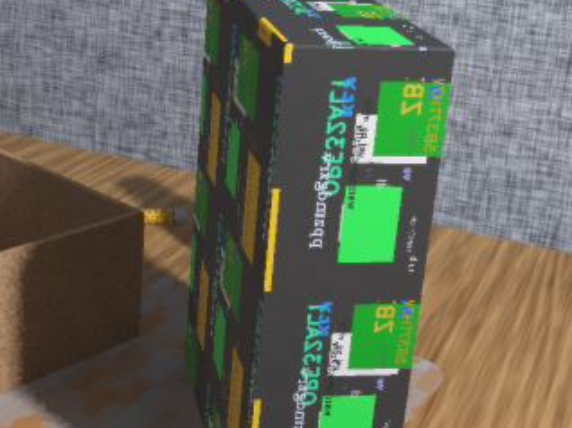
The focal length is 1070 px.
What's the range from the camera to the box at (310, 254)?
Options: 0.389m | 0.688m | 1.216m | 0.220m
0.389m
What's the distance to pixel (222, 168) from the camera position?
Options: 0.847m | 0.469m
0.469m
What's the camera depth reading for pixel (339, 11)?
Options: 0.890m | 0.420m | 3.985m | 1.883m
0.420m
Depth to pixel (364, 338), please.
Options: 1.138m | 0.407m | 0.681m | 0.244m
0.407m
